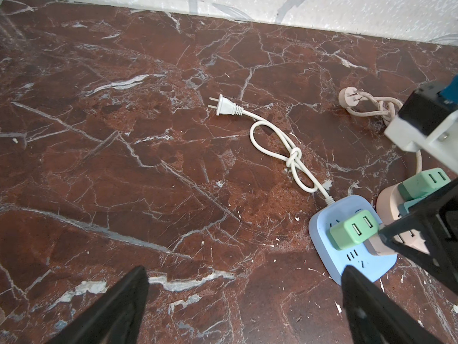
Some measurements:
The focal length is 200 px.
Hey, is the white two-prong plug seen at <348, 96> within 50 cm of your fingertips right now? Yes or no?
Yes.
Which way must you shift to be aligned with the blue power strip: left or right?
right
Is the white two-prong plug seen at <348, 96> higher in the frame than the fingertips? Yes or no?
Yes.
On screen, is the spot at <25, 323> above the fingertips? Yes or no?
No.
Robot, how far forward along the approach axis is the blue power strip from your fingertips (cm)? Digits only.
11.7
